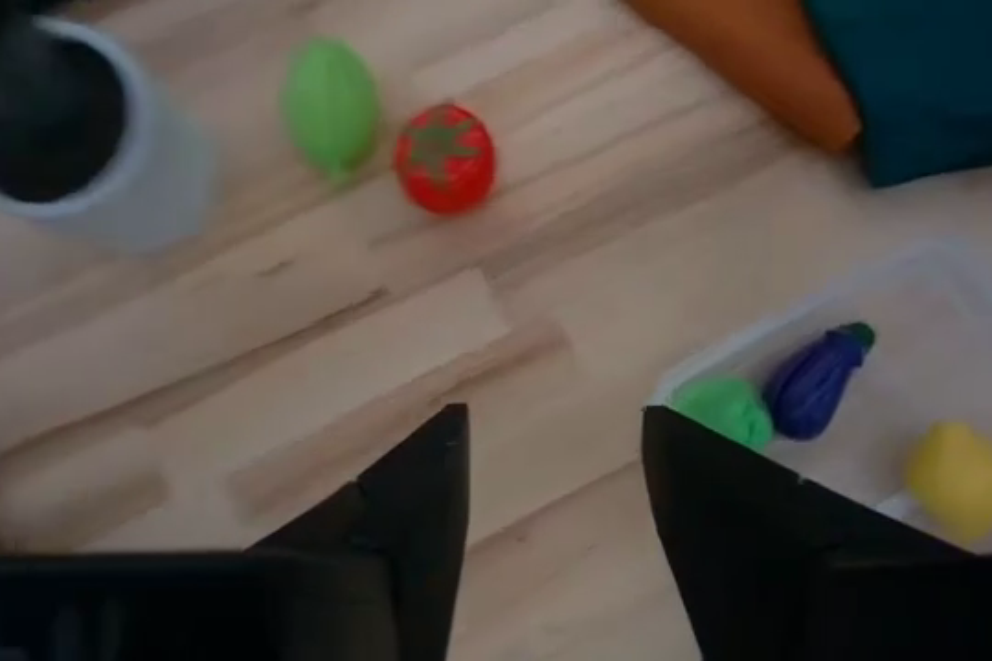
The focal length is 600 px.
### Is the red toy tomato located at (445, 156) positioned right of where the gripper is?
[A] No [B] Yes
[A] No

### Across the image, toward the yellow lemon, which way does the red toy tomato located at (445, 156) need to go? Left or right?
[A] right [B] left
[A] right

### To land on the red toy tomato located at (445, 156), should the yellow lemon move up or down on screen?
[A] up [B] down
[A] up

